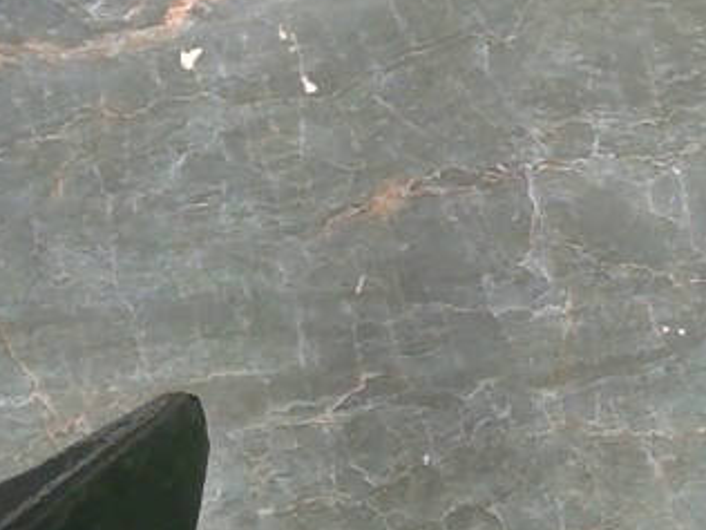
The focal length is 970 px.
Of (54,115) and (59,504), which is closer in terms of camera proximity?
(59,504)

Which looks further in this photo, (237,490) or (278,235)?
(278,235)

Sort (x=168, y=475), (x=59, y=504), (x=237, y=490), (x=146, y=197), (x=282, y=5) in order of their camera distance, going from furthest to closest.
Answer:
1. (x=282, y=5)
2. (x=146, y=197)
3. (x=237, y=490)
4. (x=168, y=475)
5. (x=59, y=504)

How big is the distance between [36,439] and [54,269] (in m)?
0.062

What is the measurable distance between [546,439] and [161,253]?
0.164 m

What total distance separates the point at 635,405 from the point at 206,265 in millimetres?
179

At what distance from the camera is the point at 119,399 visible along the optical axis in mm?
363

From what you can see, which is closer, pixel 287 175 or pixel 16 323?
pixel 16 323

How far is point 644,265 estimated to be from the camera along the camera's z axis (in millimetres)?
399

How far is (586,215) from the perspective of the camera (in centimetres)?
40.2

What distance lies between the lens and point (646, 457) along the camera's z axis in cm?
37.8

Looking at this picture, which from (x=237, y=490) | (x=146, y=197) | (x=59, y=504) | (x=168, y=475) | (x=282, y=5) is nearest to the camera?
(x=59, y=504)

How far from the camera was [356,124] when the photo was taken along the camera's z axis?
401 millimetres

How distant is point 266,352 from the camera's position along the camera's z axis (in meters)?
0.373

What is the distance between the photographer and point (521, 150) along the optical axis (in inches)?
15.99

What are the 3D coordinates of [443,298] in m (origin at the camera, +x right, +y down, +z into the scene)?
(0.037, 0.014, 0.386)

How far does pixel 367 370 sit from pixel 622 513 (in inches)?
4.57

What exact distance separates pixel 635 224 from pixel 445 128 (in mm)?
91

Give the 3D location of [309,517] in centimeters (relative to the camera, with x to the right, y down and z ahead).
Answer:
(-1.5, 9.3, 35.9)

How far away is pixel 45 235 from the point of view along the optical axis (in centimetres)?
37.6

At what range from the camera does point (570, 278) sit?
39.4cm

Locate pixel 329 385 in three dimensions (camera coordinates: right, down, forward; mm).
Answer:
(-8, 46, 372)

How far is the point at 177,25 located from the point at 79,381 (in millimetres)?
146
